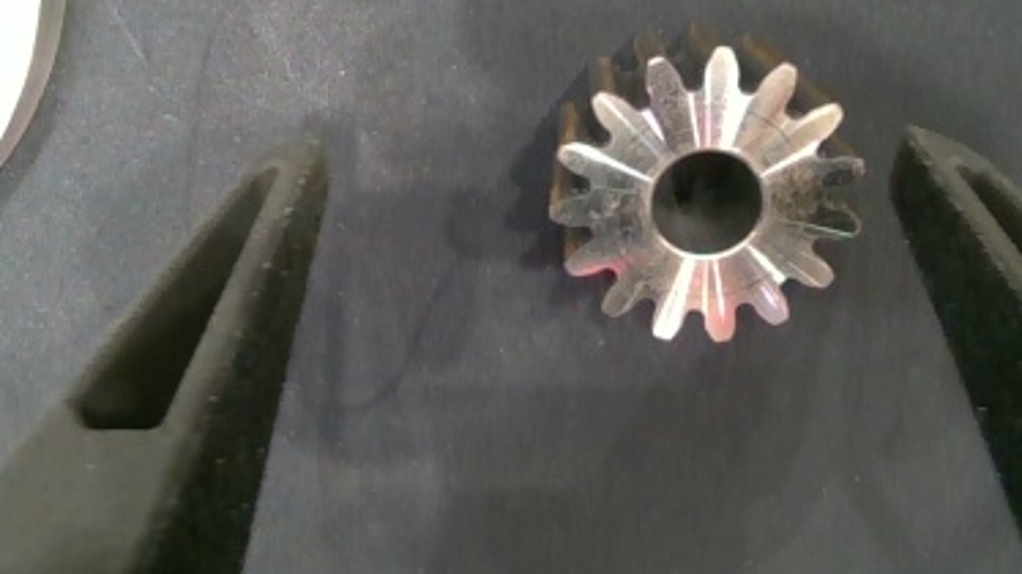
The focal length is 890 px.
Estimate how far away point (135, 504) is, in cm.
6.9
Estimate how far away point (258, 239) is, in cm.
10.0
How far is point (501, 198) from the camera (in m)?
0.147
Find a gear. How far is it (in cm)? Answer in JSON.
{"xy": [695, 206], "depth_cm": 11.9}
